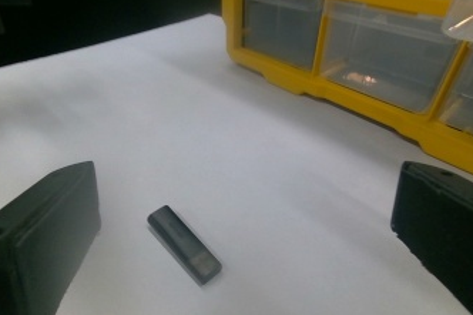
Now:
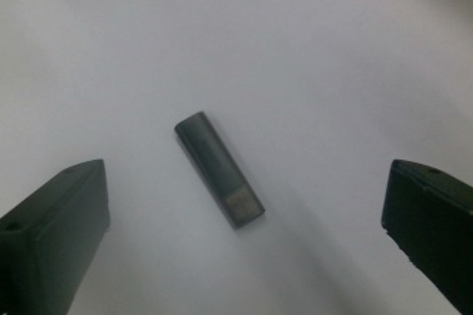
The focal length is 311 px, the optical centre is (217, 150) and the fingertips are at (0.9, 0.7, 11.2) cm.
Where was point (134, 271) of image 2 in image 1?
out of view
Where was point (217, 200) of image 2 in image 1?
[184, 266]
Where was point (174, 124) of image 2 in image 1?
[146, 216]
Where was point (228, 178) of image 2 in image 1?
[191, 247]
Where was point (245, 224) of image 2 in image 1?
[208, 280]
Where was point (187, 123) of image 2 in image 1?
[156, 213]
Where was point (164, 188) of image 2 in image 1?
[140, 265]
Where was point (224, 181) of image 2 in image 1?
[188, 249]
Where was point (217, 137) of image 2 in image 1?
[180, 221]
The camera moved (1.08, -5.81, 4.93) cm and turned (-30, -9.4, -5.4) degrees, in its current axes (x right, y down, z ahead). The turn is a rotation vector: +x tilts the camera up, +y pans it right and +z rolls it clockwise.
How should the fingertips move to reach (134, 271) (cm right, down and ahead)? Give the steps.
Match in image 1: out of view, so can't triangulate
Depth ≈ 14.3 cm
Right of the camera = (x - centre x) · depth / focal length = (134 - 217) · 14.3 / 311 = -3.8 cm
Down from the camera = (y - centre y) · depth / focal length = (271 - 150) · 14.3 / 311 = 5.6 cm
Offset = (right, down, depth) - fingertips = (-3.8, 5.6, 14.3) - (0.9, 0.7, 11.2) = (-4.7, 4.9, 3.1) cm
Is that point where the fingertips would close? no
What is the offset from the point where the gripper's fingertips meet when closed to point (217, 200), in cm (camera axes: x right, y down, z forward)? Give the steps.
Match in image 1: (184, 266)
Lens distortion: small
With the camera's turn undone = (184, 266) rotated by (30, 9.4, 5.4) degrees = (234, 96)
Disparity in y = 96 - 200 = -104 px
Pixels from centre = 96 - 150 = -54 px
Depth = (focal length · move down - pixels from centre · move ahead) / disparity = (311 · (-5.81) - (-54) · 4.93) / (-104) = (-1806.91 - (-266.22)) / (-104) = -1540.69 / (-104) = 14.8 cm
Right of the camera = (x - centre x) · depth / focal length = (217 - 217) · 14.8 / 311 = 0.0 cm
Down from the camera = (y - centre y) · depth / focal length = (200 - 150) · 14.8 / 311 = 2.4 cm
Offset = (right, down, depth) - fingertips = (0.0, 2.4, 14.8) - (0.9, 0.7, 11.2) = (-0.9, 1.7, 3.6) cm
Is that point where the fingertips would close? no
